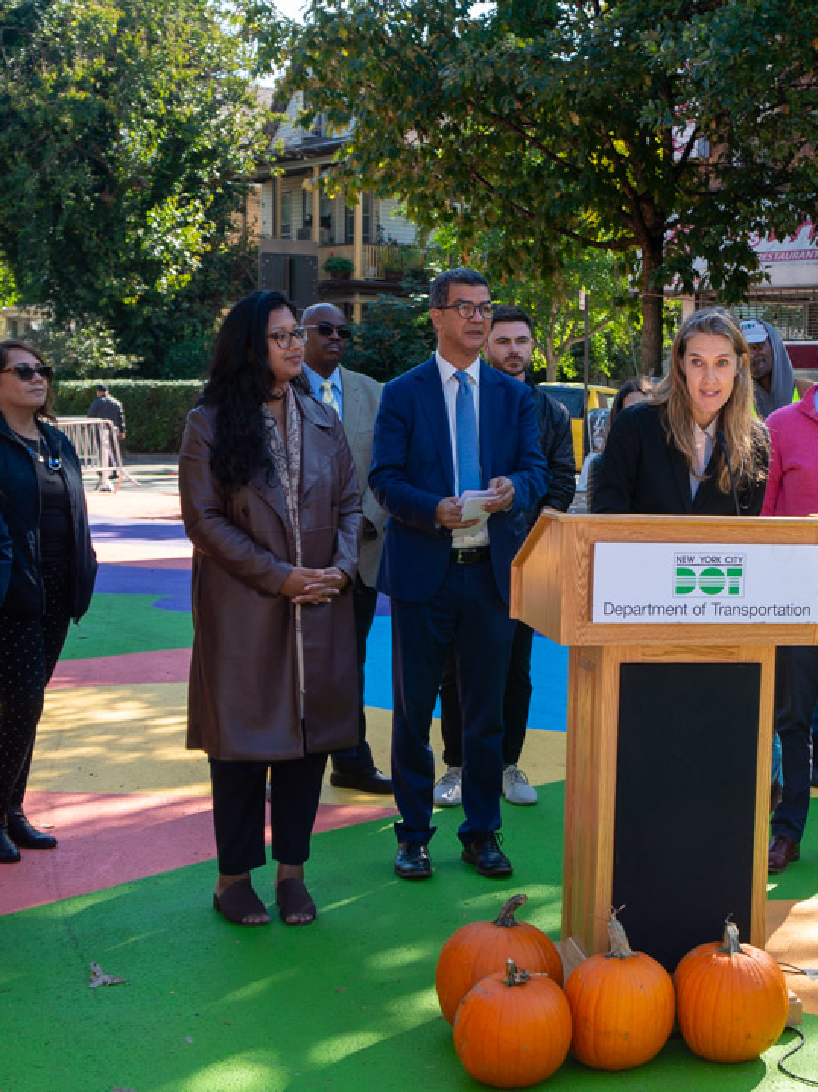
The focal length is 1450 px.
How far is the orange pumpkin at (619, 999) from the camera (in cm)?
368.6
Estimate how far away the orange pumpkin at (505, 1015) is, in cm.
357.0
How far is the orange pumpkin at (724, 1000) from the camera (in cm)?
372.9
